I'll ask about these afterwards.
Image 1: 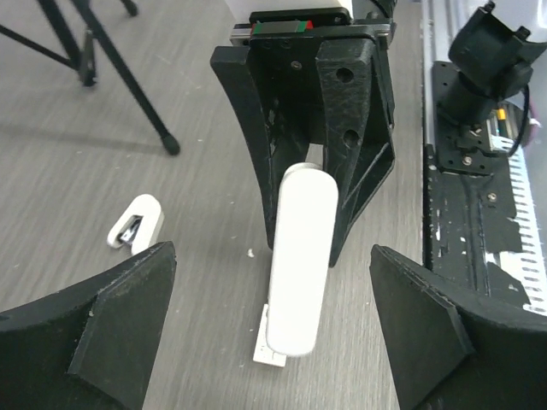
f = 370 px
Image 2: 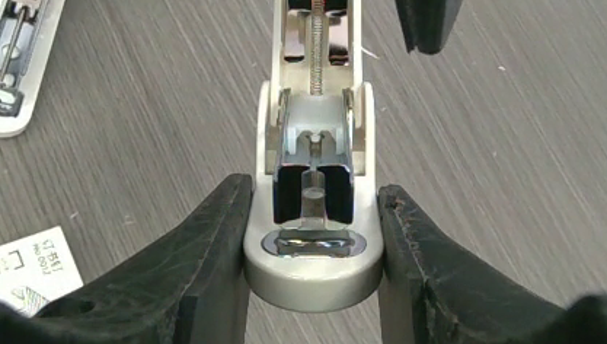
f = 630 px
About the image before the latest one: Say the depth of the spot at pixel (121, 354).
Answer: The depth is 9.9cm.
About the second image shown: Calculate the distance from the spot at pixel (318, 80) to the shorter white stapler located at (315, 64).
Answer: 0.5cm
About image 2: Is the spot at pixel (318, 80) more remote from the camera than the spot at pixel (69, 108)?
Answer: no
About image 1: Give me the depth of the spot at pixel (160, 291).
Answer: Depth: 13.0cm.
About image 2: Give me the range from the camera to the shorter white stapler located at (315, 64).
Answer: That's 15.9cm.
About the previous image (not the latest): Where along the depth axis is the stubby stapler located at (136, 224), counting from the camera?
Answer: That's 40.4cm.
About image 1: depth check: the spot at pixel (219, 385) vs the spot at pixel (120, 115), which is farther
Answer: That would be the spot at pixel (120, 115).
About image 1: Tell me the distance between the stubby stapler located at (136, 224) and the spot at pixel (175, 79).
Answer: approx 24.1cm
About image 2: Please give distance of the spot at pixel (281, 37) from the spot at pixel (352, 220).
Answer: I'd say 5.7cm.
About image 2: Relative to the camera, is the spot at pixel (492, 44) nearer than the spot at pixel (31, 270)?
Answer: no
